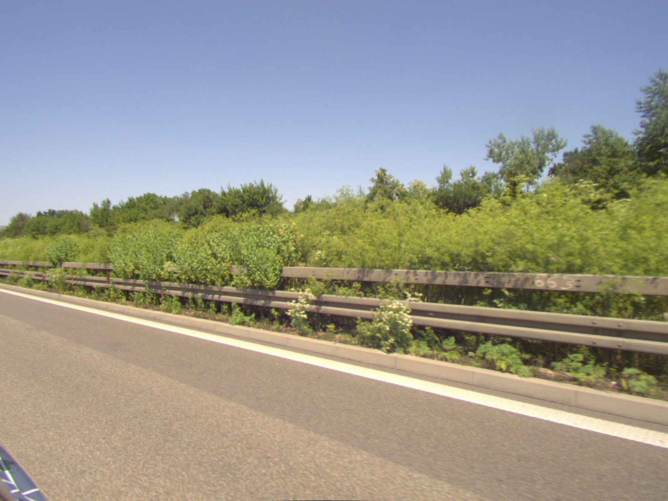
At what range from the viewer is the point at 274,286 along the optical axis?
296 inches

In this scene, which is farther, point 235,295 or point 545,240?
point 235,295

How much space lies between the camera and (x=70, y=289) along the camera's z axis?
15058mm

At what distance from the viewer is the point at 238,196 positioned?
50.5m

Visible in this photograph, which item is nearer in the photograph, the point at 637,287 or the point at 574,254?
the point at 637,287

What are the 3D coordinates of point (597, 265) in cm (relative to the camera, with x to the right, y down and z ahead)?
(297, 16, 476)

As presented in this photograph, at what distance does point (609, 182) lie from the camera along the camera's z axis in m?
27.6

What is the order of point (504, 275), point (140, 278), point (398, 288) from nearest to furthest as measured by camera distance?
point (504, 275) < point (398, 288) < point (140, 278)

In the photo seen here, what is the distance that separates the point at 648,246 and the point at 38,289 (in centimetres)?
1882

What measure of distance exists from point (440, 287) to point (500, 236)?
48.0 inches

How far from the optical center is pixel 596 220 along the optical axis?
15.4 ft

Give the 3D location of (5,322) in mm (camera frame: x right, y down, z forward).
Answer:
(-7378, 1561, 9229)

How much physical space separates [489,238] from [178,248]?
7673 millimetres

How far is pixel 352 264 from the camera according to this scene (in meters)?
6.82

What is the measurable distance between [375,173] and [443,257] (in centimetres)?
3602

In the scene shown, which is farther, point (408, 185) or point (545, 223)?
point (408, 185)

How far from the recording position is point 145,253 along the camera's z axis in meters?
10.8

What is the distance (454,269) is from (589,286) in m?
1.61

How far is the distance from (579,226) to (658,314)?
123 cm

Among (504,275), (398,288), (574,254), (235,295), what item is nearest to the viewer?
(574,254)

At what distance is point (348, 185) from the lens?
8.12 m

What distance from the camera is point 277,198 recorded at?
53.6 m

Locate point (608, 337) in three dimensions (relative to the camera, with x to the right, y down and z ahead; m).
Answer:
(2.77, 0.86, 4.26)
